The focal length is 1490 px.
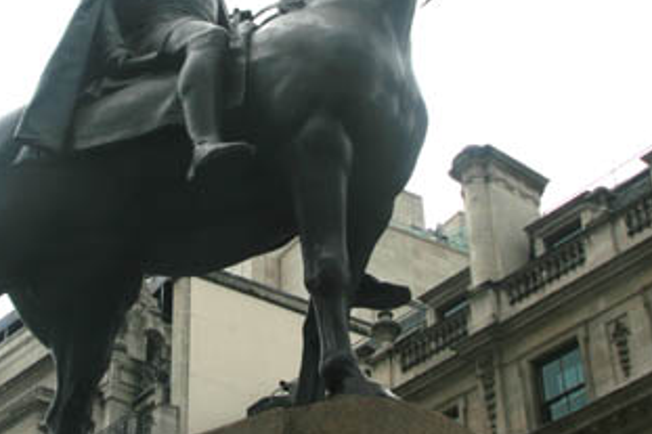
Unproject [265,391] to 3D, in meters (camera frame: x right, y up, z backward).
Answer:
(-1.76, -5.01, -43.37)

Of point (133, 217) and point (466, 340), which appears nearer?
point (133, 217)

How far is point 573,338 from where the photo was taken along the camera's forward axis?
3216 cm

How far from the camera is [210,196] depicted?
8338 mm

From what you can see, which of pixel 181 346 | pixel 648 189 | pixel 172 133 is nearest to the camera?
pixel 172 133

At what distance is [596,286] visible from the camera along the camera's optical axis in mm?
32113

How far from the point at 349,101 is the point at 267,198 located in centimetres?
84

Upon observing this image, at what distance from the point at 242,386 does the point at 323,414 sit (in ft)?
122

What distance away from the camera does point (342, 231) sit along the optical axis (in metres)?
7.53

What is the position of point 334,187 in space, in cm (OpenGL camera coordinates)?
(4, 15, -755)

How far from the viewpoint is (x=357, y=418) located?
655cm

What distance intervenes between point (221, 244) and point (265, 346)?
3596cm

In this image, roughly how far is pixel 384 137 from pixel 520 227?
29.9 m

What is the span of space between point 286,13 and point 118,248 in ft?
5.55

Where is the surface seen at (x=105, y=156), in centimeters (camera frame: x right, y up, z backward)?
(-125, 34, -842)

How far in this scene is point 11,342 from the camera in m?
48.5

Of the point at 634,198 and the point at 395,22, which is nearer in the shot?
the point at 395,22

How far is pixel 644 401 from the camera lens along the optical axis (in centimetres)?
2921

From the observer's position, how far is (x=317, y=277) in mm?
7400

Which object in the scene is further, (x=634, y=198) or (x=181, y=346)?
(x=181, y=346)

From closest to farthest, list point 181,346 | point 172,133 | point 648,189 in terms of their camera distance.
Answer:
1. point 172,133
2. point 648,189
3. point 181,346

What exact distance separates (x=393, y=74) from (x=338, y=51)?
0.37m

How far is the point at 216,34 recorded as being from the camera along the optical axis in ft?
26.5
